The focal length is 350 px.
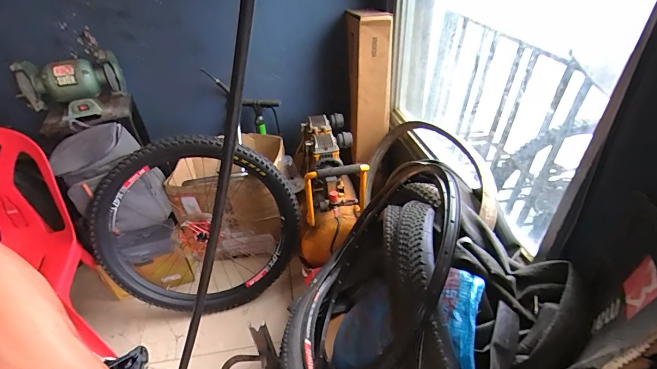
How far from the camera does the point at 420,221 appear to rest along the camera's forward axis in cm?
74.3

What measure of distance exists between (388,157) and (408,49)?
490mm

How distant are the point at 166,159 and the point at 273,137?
514 mm

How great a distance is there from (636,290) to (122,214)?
139.3cm

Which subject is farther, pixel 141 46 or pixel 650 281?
pixel 141 46

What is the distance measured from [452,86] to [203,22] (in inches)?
37.93

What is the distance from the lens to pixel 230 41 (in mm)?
1375

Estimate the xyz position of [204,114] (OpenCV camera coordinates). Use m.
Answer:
(-0.553, -0.312, 1.550)

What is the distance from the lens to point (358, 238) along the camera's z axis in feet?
4.06

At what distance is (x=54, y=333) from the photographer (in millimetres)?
326

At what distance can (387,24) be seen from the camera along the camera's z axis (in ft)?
4.32

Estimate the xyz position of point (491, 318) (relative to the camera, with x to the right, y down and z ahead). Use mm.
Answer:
(310, 255, 662)

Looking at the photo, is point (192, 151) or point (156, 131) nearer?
point (192, 151)

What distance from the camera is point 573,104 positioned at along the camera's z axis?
46.87 inches

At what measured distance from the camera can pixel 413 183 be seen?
3.468 ft

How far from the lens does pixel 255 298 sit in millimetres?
1497

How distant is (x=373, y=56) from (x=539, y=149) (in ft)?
2.63

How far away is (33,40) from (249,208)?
103.6cm

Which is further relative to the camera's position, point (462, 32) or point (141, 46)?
point (141, 46)

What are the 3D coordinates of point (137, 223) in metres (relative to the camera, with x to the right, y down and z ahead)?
(-0.693, 0.141, 1.261)

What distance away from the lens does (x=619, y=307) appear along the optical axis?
536 mm

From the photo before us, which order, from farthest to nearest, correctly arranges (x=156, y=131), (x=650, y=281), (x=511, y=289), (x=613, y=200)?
(x=156, y=131), (x=511, y=289), (x=613, y=200), (x=650, y=281)

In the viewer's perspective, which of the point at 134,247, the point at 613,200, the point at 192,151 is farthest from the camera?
the point at 134,247
